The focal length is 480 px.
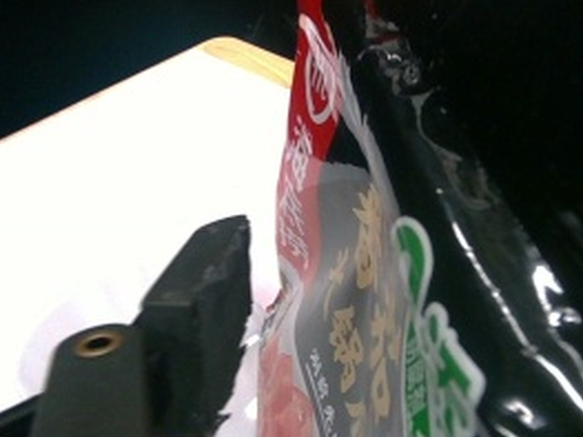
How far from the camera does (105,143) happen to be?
408mm

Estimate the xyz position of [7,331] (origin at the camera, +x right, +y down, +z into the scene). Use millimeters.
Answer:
(-160, 64, 286)

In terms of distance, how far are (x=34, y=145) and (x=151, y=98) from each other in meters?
0.104

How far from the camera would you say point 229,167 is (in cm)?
37.2

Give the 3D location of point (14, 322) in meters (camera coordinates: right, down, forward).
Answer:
(-0.158, 0.060, 0.290)

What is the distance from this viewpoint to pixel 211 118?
420 mm

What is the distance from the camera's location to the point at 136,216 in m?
0.344

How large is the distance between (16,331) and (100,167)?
5.70 inches

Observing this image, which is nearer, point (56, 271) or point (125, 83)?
point (56, 271)

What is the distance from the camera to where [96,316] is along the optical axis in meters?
0.188

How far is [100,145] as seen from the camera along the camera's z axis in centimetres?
40.7

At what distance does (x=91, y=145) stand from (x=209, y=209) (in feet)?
0.443

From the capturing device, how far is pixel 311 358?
12.8 cm

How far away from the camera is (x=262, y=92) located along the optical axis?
441 mm

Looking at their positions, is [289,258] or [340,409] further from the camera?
[289,258]

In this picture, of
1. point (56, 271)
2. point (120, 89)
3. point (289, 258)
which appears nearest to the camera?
point (289, 258)

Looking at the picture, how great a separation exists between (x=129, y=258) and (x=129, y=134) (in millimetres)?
141

